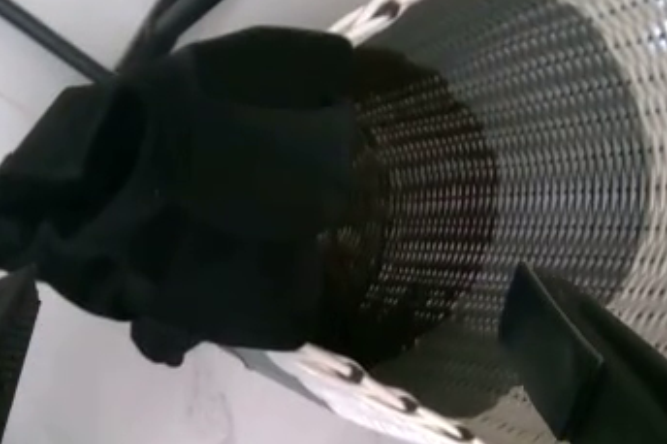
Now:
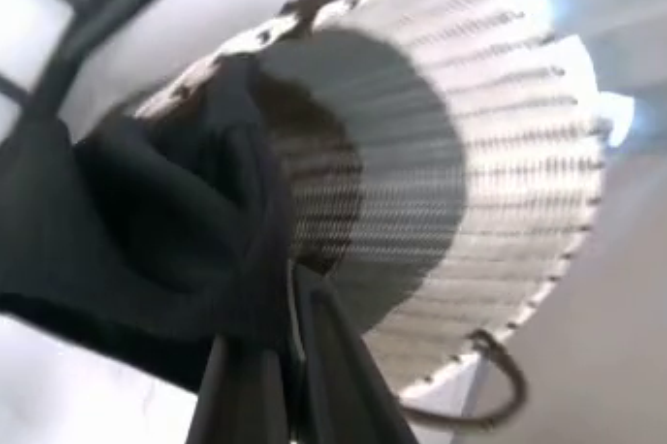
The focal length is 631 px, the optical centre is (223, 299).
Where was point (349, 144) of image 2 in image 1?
[486, 149]
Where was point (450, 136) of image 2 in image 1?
[631, 139]
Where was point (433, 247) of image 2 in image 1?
[601, 276]
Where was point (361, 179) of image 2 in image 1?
[498, 192]
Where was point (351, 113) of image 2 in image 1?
[495, 110]
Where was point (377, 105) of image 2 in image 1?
[535, 99]
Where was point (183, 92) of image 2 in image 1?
[385, 9]
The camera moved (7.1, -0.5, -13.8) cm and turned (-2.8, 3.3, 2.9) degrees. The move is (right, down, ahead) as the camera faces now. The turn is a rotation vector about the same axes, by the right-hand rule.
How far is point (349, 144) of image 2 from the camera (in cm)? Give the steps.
Match in image 1: (486, 149)
Lens distortion: small
Corrected for the turn = (486, 149) rotated by (2.8, -3.3, -2.9) degrees = (439, 107)
Disparity in x = 439 − 349 = 90 px
Pixels from centre = 439 − 223 = 216 px
Depth = (focal length × move right − pixels from centre × move ahead) / disparity = (631 × 7.1 − 216 × (-13.8)) / 90 = (4480.1 − (-2980.8)) / 90 = 7460.9 / 90 = 82.9 cm
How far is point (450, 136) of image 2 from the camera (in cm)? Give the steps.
Match in image 1: (631, 139)
Lens distortion: too large to triangulate
Depth ≈ 71.2 cm
